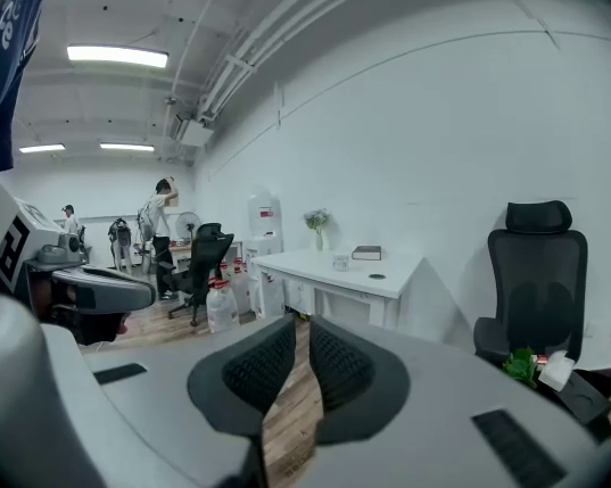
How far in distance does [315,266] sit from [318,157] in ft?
3.451

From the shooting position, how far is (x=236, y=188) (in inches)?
106.15

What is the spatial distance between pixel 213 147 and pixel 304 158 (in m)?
3.348

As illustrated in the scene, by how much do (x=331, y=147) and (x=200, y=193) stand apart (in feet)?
15.201

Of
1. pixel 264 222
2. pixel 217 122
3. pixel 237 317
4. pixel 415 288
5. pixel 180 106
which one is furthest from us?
pixel 217 122

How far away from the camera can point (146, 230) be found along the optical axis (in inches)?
75.90

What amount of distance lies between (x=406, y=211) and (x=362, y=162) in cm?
48.5

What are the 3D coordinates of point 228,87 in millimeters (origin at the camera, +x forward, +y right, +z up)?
(1684, -1061, 2152)

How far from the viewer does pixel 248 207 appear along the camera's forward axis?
1808mm

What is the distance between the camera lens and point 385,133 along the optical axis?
3.296ft

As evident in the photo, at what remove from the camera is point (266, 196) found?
1834 millimetres

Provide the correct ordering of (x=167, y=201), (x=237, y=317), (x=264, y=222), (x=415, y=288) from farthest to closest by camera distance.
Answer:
1. (x=167, y=201)
2. (x=264, y=222)
3. (x=237, y=317)
4. (x=415, y=288)

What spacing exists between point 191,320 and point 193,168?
521.3 cm

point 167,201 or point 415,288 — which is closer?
point 415,288

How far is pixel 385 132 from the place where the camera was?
100.3 cm

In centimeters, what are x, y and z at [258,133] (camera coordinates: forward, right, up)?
(207.5, -65.1, 154.4)

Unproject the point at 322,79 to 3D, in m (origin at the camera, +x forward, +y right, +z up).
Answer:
(1.252, 0.184, 1.606)

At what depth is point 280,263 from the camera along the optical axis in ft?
3.316

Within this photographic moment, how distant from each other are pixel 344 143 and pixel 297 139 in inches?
23.57

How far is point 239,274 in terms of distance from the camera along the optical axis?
2.049m

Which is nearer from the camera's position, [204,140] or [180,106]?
[180,106]

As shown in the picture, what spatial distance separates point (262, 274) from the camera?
1146 mm

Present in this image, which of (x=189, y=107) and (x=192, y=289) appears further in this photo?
(x=189, y=107)
